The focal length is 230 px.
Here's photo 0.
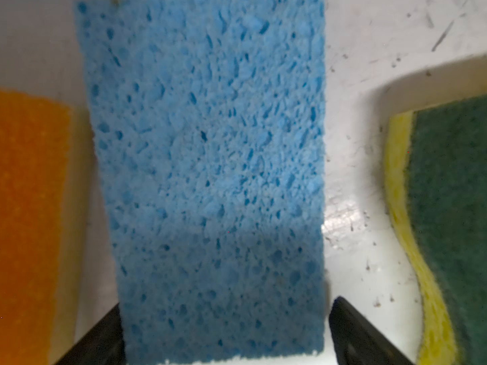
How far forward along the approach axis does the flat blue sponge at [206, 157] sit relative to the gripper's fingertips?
0.005 m
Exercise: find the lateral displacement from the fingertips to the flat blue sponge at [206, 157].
0.007 m left
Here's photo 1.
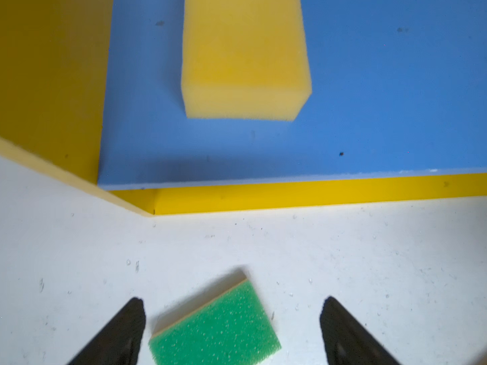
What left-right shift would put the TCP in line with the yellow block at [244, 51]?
0.009 m right
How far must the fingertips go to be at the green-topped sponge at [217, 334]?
0.159 m
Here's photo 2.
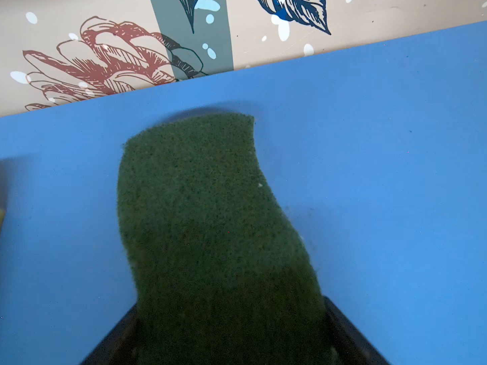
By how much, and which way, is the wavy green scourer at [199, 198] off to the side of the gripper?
0.012 m left
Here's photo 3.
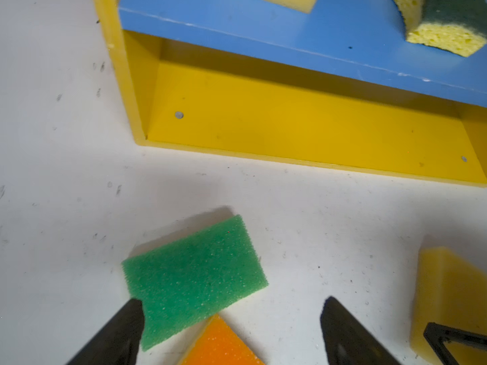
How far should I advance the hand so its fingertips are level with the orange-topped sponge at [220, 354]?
0.041 m
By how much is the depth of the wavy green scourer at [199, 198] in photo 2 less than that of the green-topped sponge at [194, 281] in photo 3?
0.100 m
